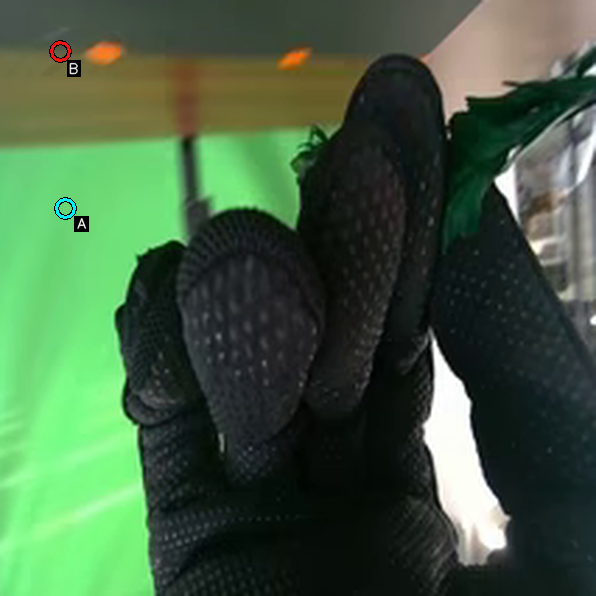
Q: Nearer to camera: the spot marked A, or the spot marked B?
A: The spot marked B.
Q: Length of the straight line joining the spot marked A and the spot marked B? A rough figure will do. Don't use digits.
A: Ninety-eight centimetres.
